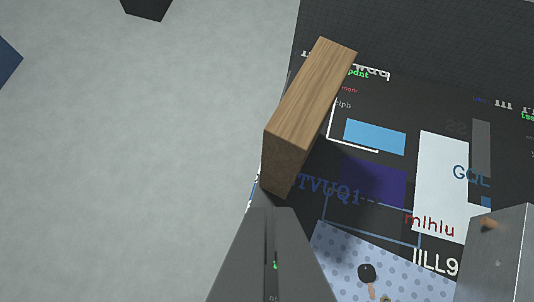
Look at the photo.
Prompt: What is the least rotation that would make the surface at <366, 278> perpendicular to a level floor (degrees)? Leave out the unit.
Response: 89

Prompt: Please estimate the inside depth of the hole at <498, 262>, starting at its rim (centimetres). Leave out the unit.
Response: 0.4

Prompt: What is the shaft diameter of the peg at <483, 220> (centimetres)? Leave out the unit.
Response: 1.2

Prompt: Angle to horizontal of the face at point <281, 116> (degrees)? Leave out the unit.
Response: 0

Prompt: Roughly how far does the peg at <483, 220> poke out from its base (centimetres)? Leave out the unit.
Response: 1.4

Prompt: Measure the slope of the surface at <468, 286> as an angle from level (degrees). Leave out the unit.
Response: 90

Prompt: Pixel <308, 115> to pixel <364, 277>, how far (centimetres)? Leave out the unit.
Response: 26.0

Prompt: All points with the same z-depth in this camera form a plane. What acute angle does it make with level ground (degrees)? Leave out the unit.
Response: 22

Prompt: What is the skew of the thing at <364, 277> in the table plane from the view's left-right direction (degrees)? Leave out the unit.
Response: 83

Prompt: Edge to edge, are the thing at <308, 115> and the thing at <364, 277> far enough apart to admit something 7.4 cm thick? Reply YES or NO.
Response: YES

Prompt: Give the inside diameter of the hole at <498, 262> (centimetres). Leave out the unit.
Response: 0.9

